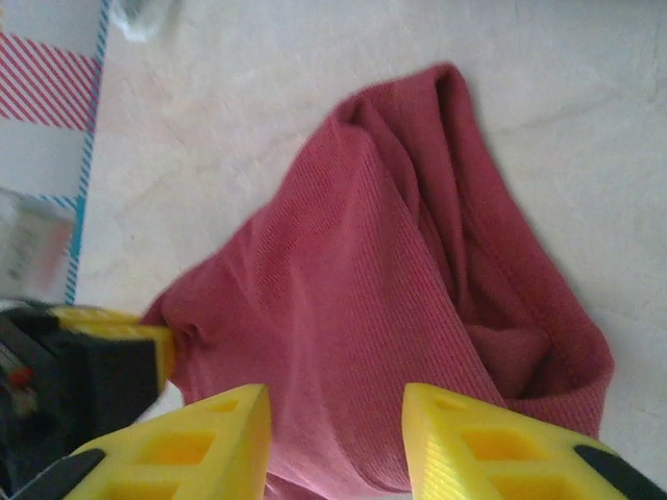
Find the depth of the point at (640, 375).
It's about 12.7 centimeters away.

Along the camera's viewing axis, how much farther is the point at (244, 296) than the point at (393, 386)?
7.9 centimeters, approximately.

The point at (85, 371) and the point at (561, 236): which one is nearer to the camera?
The point at (561, 236), it seems.

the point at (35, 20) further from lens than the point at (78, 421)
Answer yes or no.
yes

